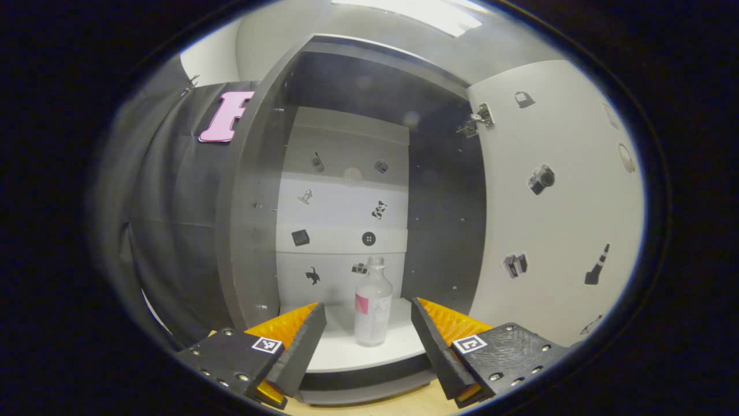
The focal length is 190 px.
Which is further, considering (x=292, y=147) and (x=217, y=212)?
(x=292, y=147)

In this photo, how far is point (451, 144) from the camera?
37.6 cm

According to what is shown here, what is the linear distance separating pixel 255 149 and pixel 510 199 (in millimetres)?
368

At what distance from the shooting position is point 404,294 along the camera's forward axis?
51.5 centimetres

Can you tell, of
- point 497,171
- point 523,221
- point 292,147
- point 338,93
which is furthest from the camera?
point 292,147

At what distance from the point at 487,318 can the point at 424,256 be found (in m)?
0.25

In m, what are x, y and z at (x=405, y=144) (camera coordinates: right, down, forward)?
(0.121, -0.245, 0.556)

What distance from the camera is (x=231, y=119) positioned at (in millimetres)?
541

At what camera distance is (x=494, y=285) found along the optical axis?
0.24 m

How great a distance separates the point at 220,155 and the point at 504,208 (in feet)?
2.90

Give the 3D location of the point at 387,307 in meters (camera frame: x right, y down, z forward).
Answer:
(0.032, 0.184, 0.270)

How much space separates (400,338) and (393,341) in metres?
0.02

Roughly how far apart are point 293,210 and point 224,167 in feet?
1.04

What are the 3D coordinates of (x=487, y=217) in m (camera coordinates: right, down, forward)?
(0.211, 0.013, 0.279)

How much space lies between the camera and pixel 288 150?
0.43 metres

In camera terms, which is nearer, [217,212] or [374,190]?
[217,212]

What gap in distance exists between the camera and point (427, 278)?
42.6 cm

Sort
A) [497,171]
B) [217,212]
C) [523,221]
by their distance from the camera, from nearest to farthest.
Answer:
[217,212] < [523,221] < [497,171]

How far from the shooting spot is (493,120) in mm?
246

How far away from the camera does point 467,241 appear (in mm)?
321

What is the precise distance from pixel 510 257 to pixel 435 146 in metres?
0.35

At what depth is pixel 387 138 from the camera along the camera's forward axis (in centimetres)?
53.6

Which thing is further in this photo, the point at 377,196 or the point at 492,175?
the point at 377,196
